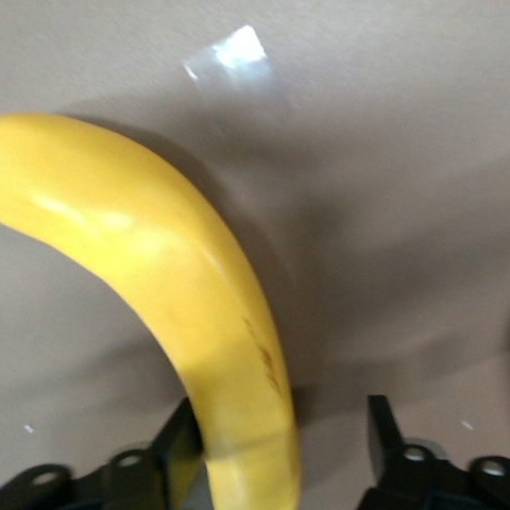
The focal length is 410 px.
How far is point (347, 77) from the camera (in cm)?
13.2
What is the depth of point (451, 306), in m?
0.166
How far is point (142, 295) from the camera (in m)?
0.119
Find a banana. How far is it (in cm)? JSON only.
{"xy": [170, 286], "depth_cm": 11.8}
